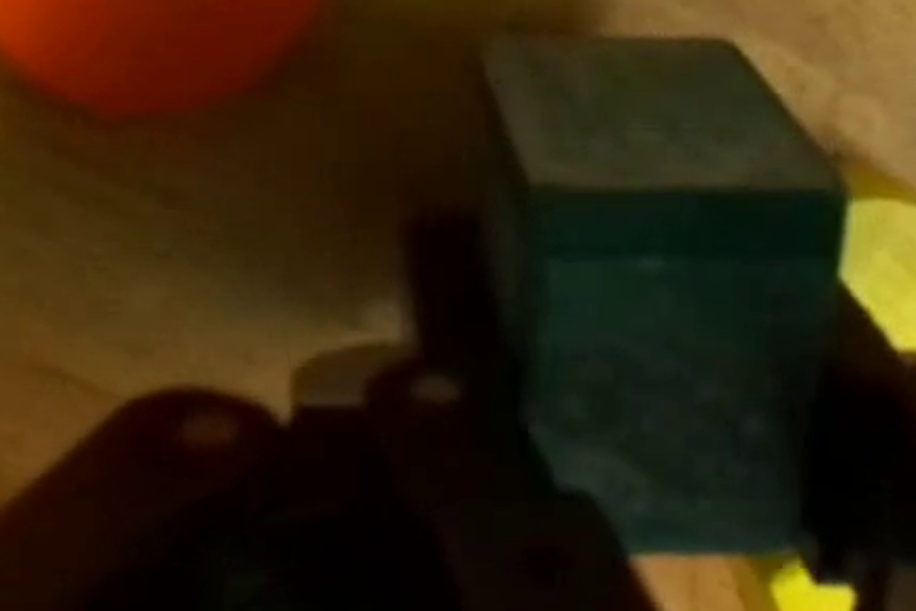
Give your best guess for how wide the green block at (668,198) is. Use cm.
around 2.9 cm

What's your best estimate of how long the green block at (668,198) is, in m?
around 0.050 m

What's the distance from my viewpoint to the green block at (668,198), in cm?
around 13.2 cm

